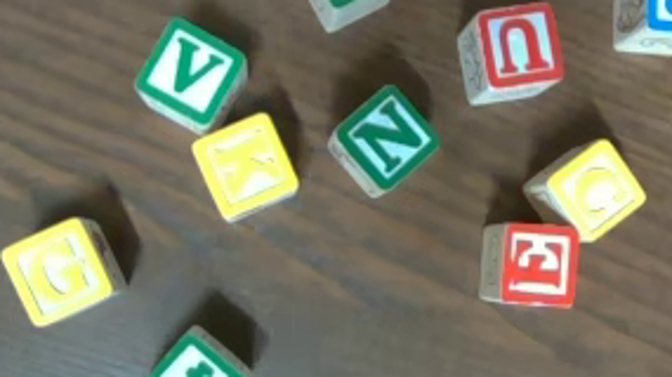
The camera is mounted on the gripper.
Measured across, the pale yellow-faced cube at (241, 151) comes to 3 cm.
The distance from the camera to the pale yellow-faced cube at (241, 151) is 27 cm.
